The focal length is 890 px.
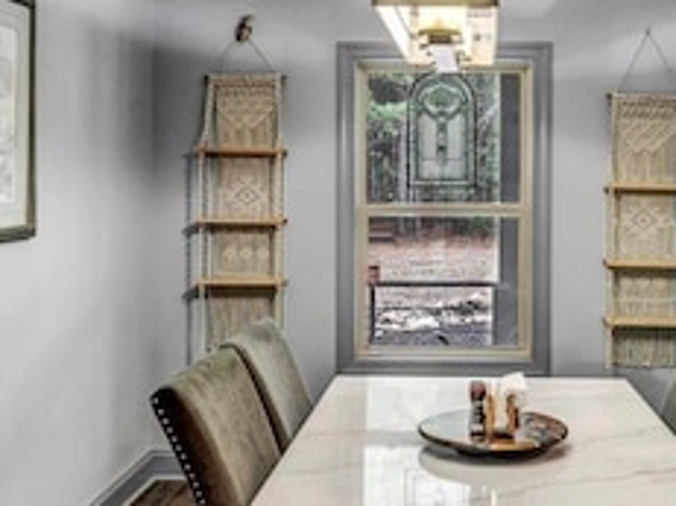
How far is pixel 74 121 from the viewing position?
3.49 metres

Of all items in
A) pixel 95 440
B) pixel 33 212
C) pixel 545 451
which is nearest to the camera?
pixel 545 451

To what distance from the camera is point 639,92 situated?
13.2 feet

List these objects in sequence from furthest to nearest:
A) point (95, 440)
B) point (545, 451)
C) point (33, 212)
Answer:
point (95, 440), point (33, 212), point (545, 451)

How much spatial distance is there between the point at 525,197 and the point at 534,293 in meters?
0.46

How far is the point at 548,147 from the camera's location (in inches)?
161

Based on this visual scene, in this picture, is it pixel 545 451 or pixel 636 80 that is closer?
pixel 545 451

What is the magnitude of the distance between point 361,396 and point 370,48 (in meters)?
1.97

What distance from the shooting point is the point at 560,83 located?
4.08 m

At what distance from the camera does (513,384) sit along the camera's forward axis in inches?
89.0

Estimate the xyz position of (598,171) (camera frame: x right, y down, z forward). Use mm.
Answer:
(1236, -389, 4070)

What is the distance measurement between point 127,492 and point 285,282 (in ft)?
3.71

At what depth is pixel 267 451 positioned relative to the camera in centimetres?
233

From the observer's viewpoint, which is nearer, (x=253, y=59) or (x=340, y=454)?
(x=340, y=454)

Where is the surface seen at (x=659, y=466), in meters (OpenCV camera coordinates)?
(0.75, 0.49, 2.03)

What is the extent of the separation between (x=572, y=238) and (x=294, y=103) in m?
1.46

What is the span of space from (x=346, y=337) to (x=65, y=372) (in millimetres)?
1329

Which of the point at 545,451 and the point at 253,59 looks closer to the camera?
the point at 545,451

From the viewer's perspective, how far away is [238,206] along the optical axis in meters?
4.23

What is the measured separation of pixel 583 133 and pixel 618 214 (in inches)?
16.5

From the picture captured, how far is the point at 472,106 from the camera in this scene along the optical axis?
424 centimetres

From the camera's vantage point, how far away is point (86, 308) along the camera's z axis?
363 cm

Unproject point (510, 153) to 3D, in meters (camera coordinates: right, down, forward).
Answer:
(0.85, -0.49, 4.23)
